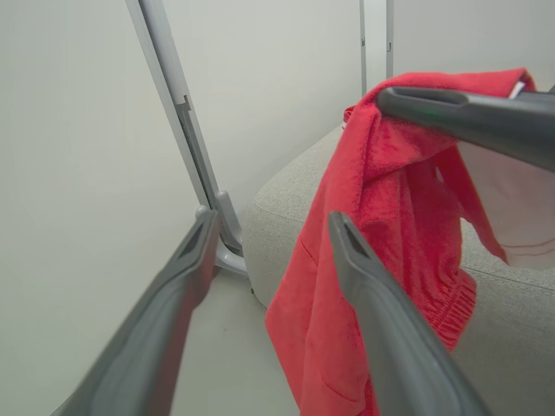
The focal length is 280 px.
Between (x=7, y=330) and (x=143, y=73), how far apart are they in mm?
510

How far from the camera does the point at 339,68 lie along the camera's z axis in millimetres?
1206

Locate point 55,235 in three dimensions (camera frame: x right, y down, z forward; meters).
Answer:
(-0.383, 0.047, 0.484)

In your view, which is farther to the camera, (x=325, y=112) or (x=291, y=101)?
(x=325, y=112)

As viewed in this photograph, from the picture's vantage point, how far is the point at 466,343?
314mm

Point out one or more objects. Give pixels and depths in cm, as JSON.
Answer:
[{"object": "garment", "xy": [375, 190], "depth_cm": 11.4}]

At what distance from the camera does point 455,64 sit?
110.3 cm

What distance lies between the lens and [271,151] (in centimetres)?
93.5

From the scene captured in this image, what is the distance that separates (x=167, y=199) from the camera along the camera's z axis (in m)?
0.653

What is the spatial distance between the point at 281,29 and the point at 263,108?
10.20 inches

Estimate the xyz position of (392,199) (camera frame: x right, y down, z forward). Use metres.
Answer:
(0.046, -0.003, 0.113)

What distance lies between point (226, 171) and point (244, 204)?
0.428 feet

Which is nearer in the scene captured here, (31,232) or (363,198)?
(363,198)

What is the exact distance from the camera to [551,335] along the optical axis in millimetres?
261

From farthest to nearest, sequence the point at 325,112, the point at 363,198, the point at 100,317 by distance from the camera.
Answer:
the point at 325,112 > the point at 100,317 > the point at 363,198

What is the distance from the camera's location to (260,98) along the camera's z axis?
33.19 inches

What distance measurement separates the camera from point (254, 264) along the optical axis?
0.533 metres

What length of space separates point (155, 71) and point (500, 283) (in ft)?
2.198
